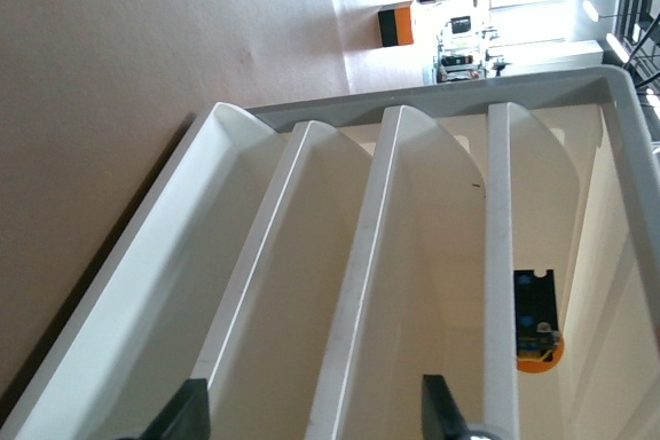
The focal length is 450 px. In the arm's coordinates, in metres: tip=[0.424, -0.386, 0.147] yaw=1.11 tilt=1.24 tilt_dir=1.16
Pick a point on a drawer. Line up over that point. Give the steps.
Drawer: at (354, 324)
Going straight down, the gripper lands at: (61, 357)
Offset right in the image ≈ 0.028 m
Offset up in the image ≈ 0.018 m
Image right, in the arm's axes = (cos(yaw), sin(yaw)) = (cos(1.11), sin(1.11)) = (0.445, 0.896)
Image up, in the arm's axes = (-sin(yaw), cos(yaw)) = (-0.896, 0.445)
Move = offset right × image right + offset up × image up = 0.028 × (0.445, 0.896) + 0.018 × (-0.896, 0.445) = (-0.004, 0.033) m
Goal = tip + move = (0.424, -0.386) + (-0.004, 0.033) = (0.420, -0.353) m
Length of the move = √((-0.004)² + 0.033²) = 0.033 m
Lined up before moving (within 0.02 m)? 0.033 ≥ 0.02, so no
